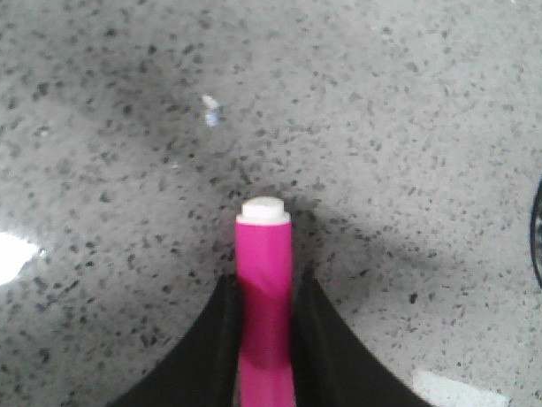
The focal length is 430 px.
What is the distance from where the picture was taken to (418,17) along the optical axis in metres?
0.120

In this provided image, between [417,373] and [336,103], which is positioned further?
[417,373]

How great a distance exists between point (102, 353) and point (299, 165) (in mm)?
67

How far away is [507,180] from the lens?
0.139 m

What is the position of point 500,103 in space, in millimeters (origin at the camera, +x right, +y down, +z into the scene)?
(70, -31, 134)

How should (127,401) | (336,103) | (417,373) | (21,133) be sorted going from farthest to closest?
(417,373) → (336,103) → (21,133) → (127,401)

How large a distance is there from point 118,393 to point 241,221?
0.173ft

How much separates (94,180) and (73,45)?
0.098 ft

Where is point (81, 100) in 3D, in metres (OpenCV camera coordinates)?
(-0.042, -0.023, 0.097)

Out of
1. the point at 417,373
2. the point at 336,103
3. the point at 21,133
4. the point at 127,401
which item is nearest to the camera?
the point at 127,401

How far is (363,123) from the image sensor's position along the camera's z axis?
0.120m

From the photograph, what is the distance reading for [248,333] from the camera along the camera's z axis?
10.4cm

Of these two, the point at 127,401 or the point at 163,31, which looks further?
the point at 163,31

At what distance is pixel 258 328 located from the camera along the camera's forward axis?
10.3 centimetres

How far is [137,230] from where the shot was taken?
105 mm

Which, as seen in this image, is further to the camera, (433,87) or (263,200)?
(433,87)

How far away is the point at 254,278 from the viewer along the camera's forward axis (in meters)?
0.102

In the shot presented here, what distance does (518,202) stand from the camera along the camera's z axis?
0.142 meters

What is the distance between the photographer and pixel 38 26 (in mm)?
92

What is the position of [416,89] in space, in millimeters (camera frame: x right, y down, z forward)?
(41, -32, 124)

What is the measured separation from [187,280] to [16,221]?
0.041 m

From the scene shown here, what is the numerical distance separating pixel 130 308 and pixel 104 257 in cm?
1.4
